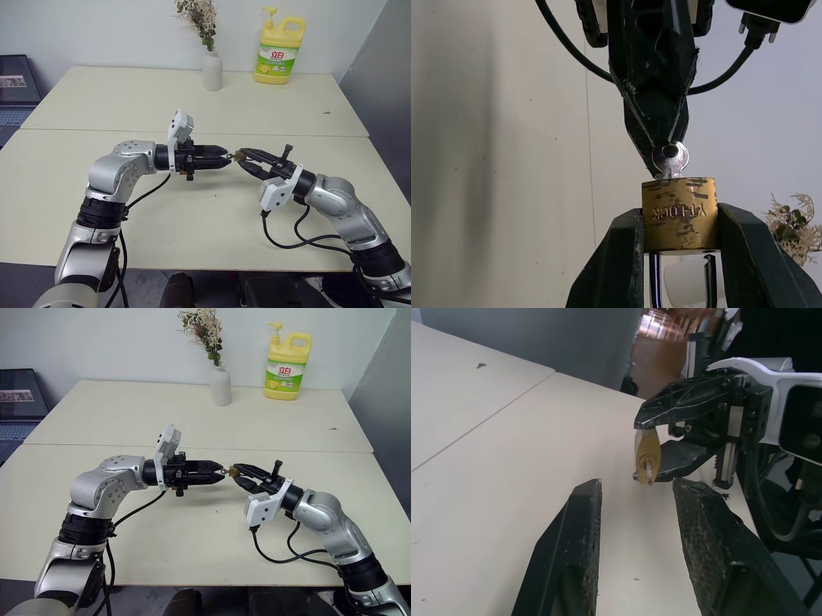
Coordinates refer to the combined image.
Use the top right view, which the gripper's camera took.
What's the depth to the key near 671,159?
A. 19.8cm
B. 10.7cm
B
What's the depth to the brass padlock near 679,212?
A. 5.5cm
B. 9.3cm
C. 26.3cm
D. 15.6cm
B
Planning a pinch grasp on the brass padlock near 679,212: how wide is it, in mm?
23mm.
